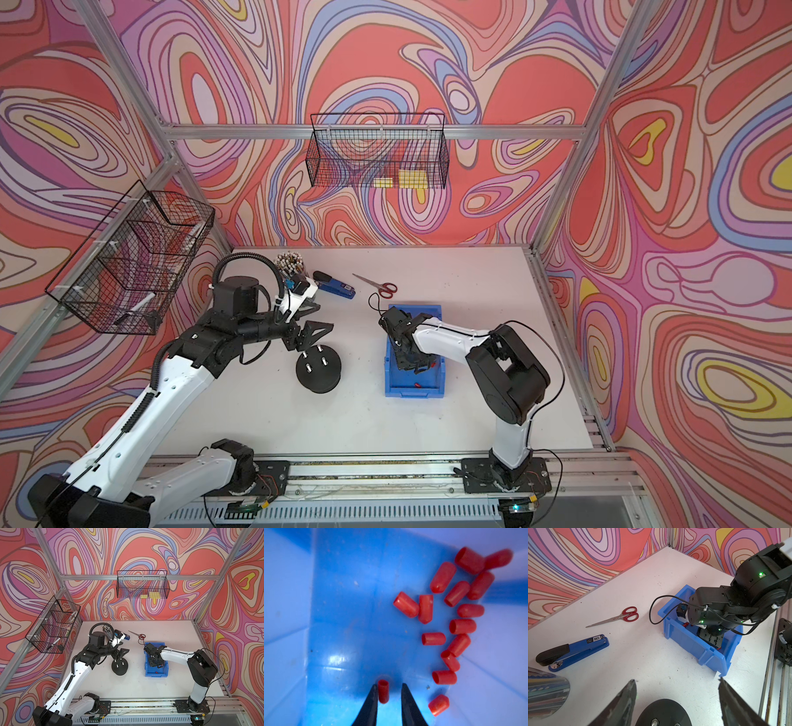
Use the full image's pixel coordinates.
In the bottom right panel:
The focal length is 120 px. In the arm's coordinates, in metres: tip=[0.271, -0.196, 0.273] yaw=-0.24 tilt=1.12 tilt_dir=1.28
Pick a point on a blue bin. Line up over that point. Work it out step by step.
Blue bin: at (691, 642)
Going straight down, the gripper lands at: (667, 702)
Error right in the picture: about 0.059 m
Error up in the picture: about 0.132 m
Picture right, in the arm's axes = (cos(yaw), sin(yaw)) = (cos(-0.24), sin(-0.24)) = (0.971, -0.238)
Picture up, in the arm's axes = (-sin(yaw), cos(yaw)) = (0.238, 0.971)
Move = error right * picture right + error up * picture up = 0.059 * (0.971, -0.238) + 0.132 * (0.238, 0.971) = (0.089, 0.114) m
New position = tip + move = (0.271, -0.196) + (0.089, 0.114) = (0.360, -0.082) m
Length of the move = sqrt(0.089^2 + 0.114^2) = 0.145 m
Lined up to begin with (within 0.02 m)? 0.145 >= 0.02, so no
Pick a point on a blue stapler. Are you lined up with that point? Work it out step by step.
Blue stapler: at (572, 650)
Going straight down, the gripper lands at: (667, 702)
Error right in the picture: about -0.262 m
Error up in the picture: about 0.110 m
Picture right, in the arm's axes = (cos(yaw), sin(yaw)) = (cos(-0.24), sin(-0.24)) = (0.971, -0.238)
Picture up, in the arm's axes = (-sin(yaw), cos(yaw)) = (0.238, 0.971)
Move = error right * picture right + error up * picture up = -0.262 * (0.971, -0.238) + 0.110 * (0.238, 0.971) = (-0.228, 0.169) m
New position = tip + move = (0.271, -0.196) + (-0.228, 0.169) = (0.043, -0.027) m
Length of the move = sqrt((-0.228)^2 + 0.169^2) = 0.284 m
Lined up (within 0.02 m)? 0.284 >= 0.02, so no
